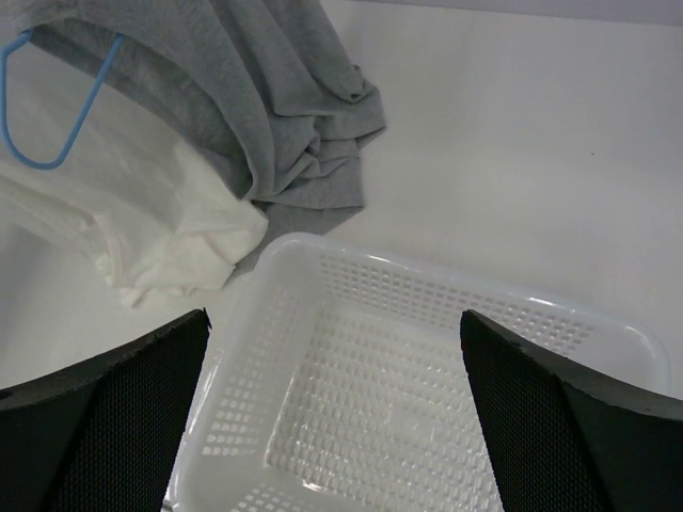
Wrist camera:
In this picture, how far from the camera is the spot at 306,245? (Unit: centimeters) 39.1 centimeters
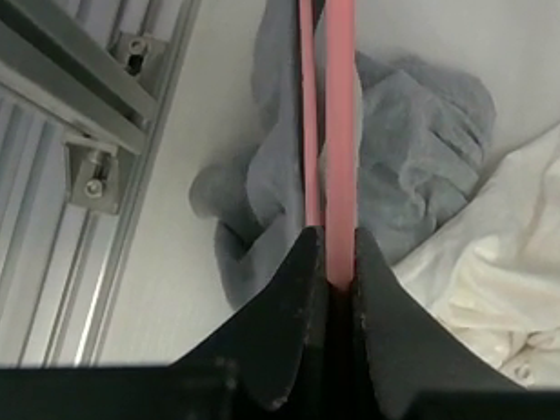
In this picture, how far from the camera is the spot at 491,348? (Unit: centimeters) 44.4 centimeters
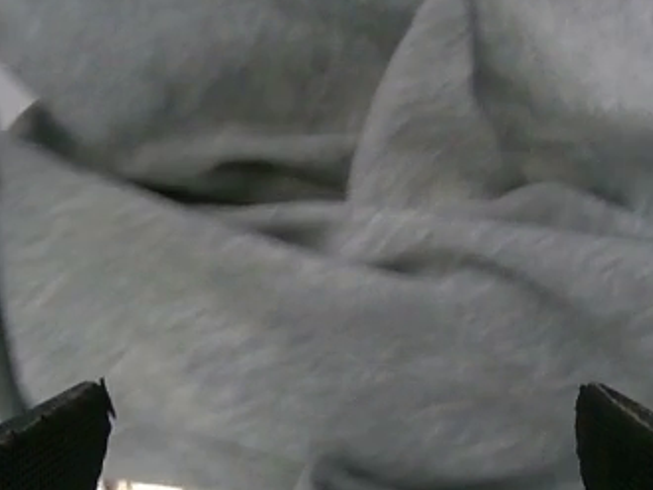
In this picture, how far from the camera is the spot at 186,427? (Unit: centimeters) 19.0 centimeters
